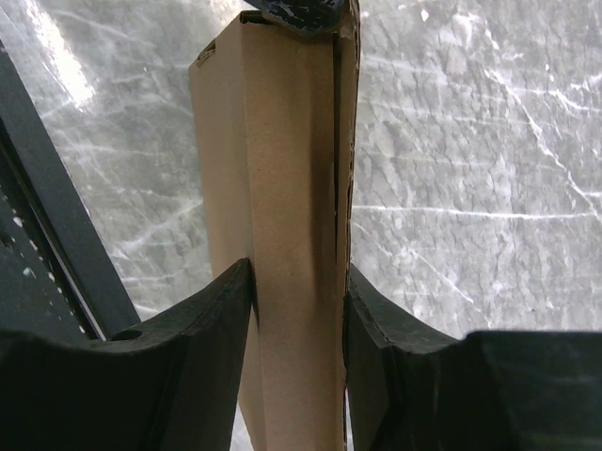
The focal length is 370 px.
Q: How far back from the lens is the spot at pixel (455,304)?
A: 338 mm
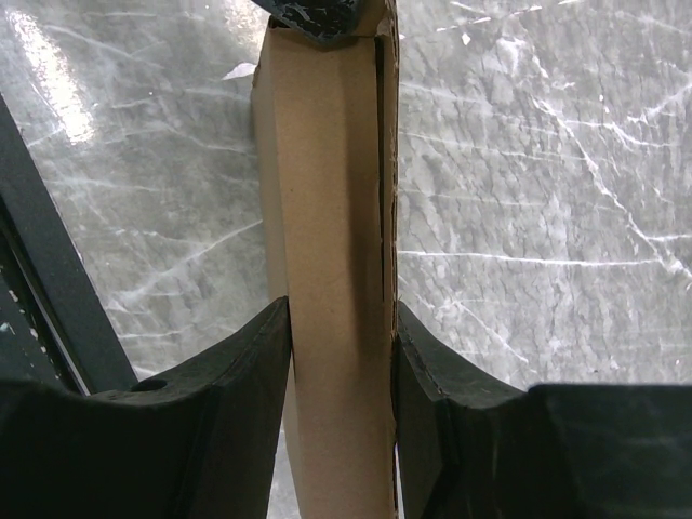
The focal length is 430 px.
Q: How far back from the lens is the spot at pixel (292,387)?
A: 144 mm
